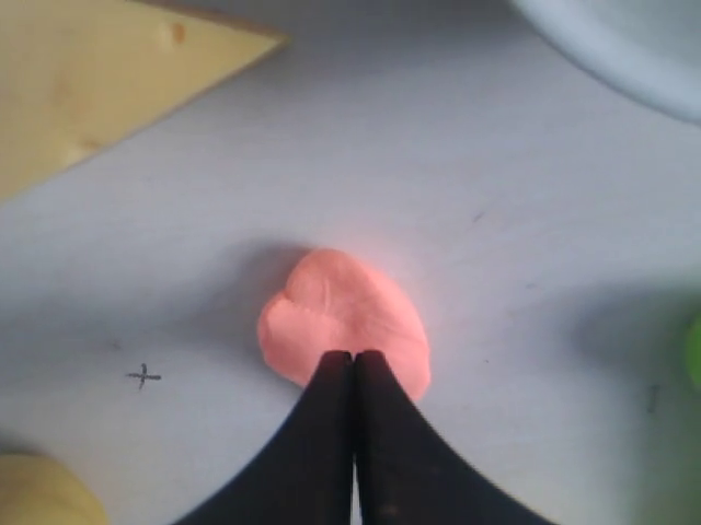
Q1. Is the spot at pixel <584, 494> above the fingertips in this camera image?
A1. no

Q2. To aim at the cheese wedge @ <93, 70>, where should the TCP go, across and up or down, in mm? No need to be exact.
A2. 49 millimeters left and 68 millimeters up

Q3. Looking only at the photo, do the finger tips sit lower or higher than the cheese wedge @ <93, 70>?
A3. lower

